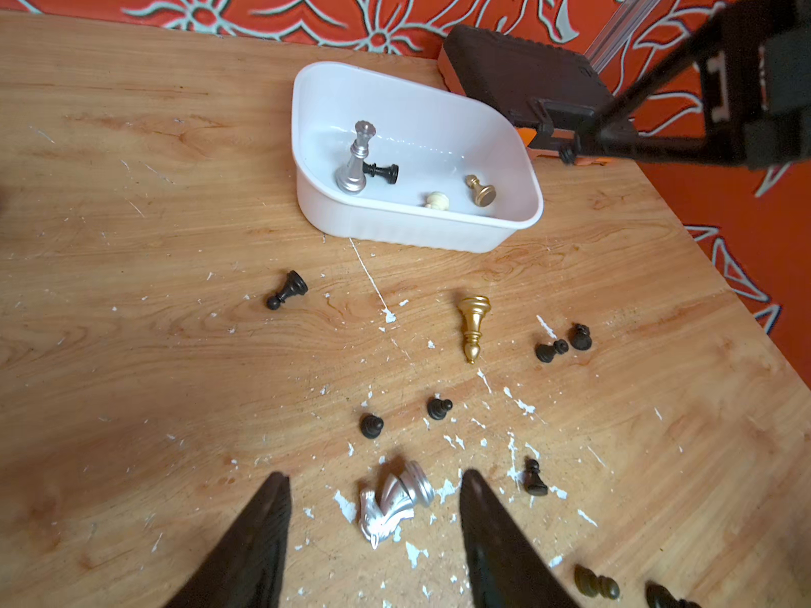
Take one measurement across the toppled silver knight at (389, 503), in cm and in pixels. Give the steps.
Physical size ≈ 5.2 cm
Endpoints: (359, 526), (427, 476)
Size in pixels = √((427 − 359)² + (526 − 476)²) = 84 px
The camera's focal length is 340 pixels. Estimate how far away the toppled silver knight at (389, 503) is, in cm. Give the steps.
Distance from the camera = focal length × physical size ÷ size in pixels = 340 × 5.2 ÷ 84 = 21.0 cm
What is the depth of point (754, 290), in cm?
53.8
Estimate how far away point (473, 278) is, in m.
0.352
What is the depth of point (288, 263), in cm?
29.4
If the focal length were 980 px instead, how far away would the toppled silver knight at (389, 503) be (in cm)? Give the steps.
Distance from the camera = focal length × physical size ÷ size in pixels = 980 × 5.2 ÷ 84 = 60.7 cm
